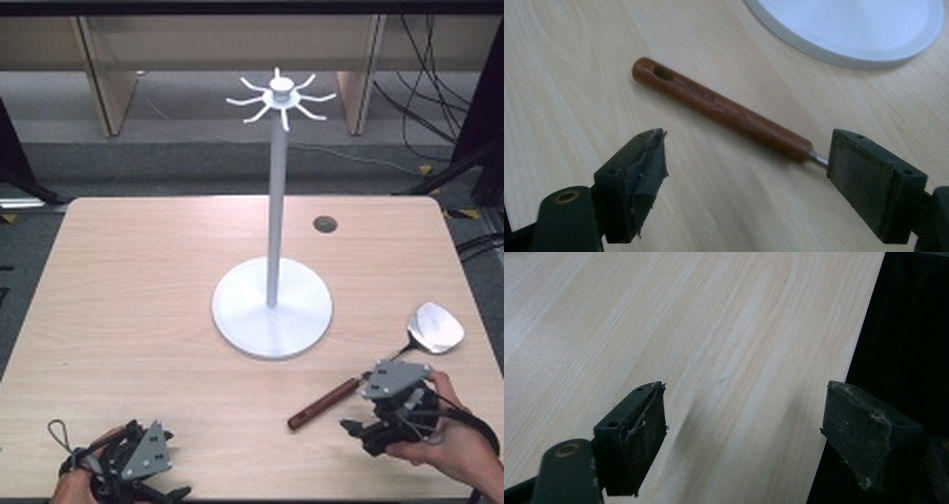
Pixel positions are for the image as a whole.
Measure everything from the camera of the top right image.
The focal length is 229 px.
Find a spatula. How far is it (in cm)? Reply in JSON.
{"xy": [722, 108], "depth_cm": 14.1}
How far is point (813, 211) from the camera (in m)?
0.146
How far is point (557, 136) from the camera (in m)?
0.139
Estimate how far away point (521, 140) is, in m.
0.135
